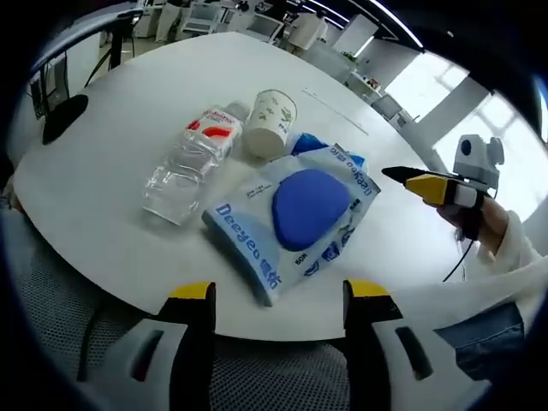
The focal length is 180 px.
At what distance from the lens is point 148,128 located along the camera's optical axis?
0.579 ft

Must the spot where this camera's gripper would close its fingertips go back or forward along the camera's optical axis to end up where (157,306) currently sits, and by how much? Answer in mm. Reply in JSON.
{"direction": "back", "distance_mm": 18}

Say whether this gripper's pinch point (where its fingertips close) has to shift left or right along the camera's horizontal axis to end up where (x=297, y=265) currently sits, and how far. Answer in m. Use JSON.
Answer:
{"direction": "right", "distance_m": 0.020}

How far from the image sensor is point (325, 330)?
0.533 feet

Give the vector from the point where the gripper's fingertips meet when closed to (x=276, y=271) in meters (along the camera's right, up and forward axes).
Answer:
(-0.001, -0.014, 0.037)

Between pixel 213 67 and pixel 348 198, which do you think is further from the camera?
pixel 213 67

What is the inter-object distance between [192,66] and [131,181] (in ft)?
1.101

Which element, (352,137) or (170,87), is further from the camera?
(352,137)

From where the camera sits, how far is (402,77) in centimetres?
275.7

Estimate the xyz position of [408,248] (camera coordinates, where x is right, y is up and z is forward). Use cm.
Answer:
(29.9, -10.6, 33.4)

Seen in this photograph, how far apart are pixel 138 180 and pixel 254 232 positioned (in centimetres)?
13.7

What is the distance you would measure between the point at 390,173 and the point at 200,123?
263 millimetres

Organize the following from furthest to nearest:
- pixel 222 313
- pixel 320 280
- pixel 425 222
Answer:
pixel 425 222 > pixel 320 280 > pixel 222 313

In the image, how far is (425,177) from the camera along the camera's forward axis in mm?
131

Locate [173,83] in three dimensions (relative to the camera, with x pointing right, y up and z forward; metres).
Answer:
(-0.197, 0.222, 0.236)

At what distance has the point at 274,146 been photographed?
21.4cm

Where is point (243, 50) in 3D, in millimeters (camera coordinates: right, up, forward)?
(-137, 579, 489)

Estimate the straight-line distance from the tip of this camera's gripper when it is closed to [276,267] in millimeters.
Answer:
41

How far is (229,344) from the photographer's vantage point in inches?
4.70

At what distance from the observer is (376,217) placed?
313 millimetres

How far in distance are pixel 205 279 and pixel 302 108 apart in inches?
16.07

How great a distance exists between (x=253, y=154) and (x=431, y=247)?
2.011 feet

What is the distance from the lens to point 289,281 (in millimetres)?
161

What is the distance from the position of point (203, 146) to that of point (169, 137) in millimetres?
95

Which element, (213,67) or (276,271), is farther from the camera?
(213,67)

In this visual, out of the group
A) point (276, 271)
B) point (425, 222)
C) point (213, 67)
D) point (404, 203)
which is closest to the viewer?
point (276, 271)

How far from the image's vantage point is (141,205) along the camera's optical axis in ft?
0.453
